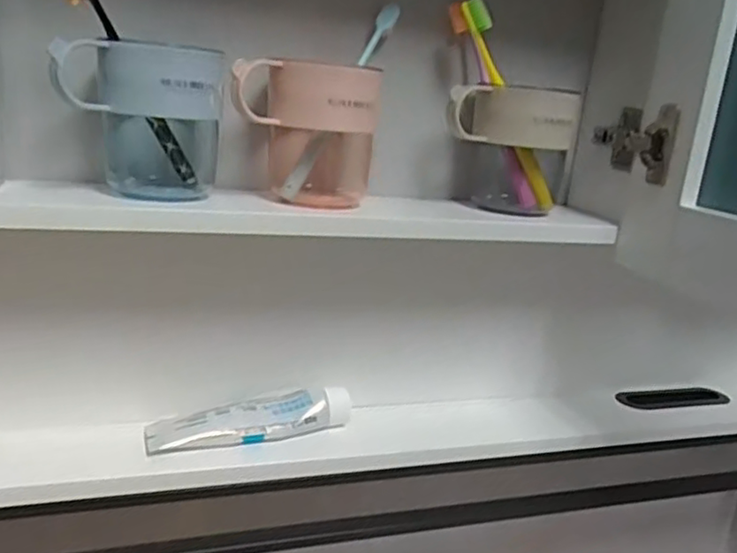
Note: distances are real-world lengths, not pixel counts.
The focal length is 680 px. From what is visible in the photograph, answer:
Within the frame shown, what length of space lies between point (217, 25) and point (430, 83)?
0.227 metres

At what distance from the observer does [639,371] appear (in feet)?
2.198

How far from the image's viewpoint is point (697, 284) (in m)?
0.539

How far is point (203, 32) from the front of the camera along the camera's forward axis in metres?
0.667

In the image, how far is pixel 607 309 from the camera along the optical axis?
0.624 metres

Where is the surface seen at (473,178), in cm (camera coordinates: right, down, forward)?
(9.0, -8.5, 58.5)

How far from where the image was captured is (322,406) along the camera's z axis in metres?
0.565

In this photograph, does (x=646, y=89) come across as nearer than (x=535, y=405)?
Yes

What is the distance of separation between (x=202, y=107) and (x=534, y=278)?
0.345m

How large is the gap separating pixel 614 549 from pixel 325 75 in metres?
0.820

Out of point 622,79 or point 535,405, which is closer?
point 622,79

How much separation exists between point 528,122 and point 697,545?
0.674 m

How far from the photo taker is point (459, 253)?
689 mm

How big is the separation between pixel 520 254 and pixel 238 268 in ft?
1.059

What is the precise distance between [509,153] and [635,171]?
0.334ft

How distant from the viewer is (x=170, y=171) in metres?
0.495

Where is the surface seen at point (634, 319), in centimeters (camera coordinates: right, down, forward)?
(24.1, 3.9, 61.5)

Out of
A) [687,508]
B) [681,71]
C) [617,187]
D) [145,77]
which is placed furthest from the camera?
[687,508]

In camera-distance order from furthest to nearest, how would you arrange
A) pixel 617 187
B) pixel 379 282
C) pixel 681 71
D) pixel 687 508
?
pixel 687 508
pixel 379 282
pixel 617 187
pixel 681 71

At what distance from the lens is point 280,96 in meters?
0.481

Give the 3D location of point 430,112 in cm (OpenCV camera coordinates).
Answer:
(5.4, -14.2, 59.2)

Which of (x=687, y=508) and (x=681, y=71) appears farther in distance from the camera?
(x=687, y=508)

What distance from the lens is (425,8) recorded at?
58.7 cm
